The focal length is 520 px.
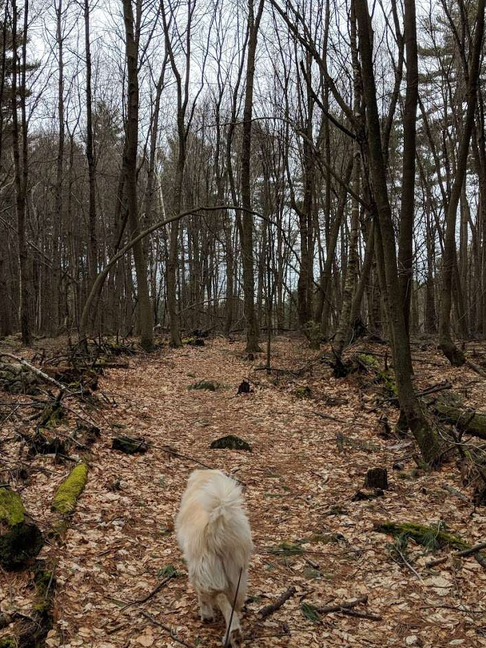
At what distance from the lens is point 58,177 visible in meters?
19.9

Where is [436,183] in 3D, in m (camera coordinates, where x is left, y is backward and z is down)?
(-10.18, -28.77, -7.41)

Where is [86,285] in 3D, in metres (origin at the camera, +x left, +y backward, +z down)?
(8.20, -26.62, -2.00)

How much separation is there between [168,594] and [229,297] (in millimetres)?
22975

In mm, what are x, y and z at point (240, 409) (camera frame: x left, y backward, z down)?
(70, -10566, 1754)

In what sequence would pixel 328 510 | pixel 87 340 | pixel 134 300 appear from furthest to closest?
1. pixel 134 300
2. pixel 87 340
3. pixel 328 510

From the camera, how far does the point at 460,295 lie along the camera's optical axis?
20859 mm

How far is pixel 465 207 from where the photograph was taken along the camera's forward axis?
75.7 feet

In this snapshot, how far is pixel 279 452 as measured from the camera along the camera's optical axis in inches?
315

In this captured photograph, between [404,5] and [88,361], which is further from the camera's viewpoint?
[88,361]

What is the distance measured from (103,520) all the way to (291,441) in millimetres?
4062

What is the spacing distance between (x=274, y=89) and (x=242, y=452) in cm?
1793

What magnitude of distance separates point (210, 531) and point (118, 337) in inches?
574

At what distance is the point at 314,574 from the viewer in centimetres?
454

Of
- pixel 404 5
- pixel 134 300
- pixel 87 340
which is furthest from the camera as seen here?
pixel 134 300

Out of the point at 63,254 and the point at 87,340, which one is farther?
the point at 63,254

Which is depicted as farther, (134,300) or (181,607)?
(134,300)

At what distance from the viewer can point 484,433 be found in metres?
7.29

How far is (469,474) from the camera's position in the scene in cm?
612

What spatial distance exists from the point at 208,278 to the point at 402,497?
86.0ft

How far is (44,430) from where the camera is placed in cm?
677

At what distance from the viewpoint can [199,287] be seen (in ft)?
104

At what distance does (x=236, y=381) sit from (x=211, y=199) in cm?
1870
